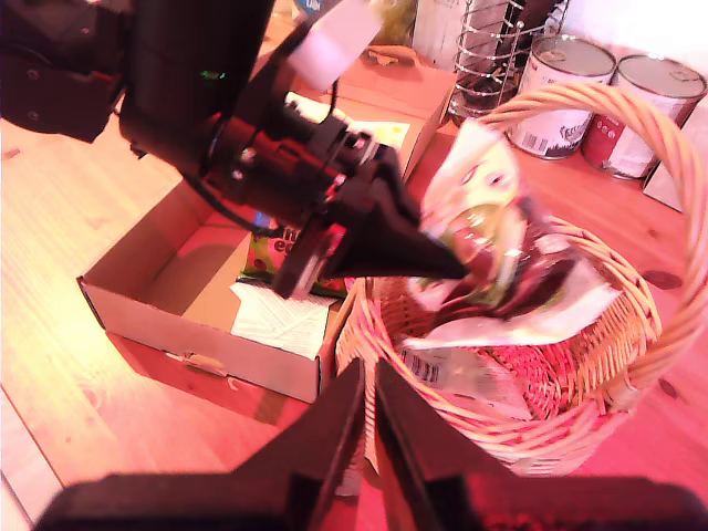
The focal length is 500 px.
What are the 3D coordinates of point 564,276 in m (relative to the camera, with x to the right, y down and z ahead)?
(0.112, 0.004, 0.277)

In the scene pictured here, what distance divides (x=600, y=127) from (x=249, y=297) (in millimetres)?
465

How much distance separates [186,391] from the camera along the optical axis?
39.1 cm

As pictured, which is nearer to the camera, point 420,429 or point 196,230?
point 420,429

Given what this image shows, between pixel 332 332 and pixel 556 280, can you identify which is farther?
pixel 332 332

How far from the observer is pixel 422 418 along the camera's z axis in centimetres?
9.6

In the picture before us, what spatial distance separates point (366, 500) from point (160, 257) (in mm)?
281

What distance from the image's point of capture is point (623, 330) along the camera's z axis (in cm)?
33.0

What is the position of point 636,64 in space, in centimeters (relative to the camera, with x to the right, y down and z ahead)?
(32.1, -23.8, 58.7)

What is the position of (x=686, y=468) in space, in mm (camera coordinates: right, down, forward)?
(246, 151, 379)

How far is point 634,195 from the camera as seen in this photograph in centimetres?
60.6

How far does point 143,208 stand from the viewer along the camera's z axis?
0.525 metres

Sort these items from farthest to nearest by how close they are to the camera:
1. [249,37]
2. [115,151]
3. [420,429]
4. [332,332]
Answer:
[115,151]
[332,332]
[249,37]
[420,429]

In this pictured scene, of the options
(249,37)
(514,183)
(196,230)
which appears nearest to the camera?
(249,37)

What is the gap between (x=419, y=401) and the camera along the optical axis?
0.104 metres

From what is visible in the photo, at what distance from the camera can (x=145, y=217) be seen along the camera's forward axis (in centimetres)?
42.3

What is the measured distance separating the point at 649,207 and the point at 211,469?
1.799 feet

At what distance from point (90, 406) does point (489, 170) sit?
0.331 metres

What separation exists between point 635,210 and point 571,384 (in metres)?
0.305

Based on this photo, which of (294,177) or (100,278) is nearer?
(294,177)

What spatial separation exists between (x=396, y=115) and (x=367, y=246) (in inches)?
15.86

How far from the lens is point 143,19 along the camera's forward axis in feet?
0.712

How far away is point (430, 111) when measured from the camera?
0.622 metres
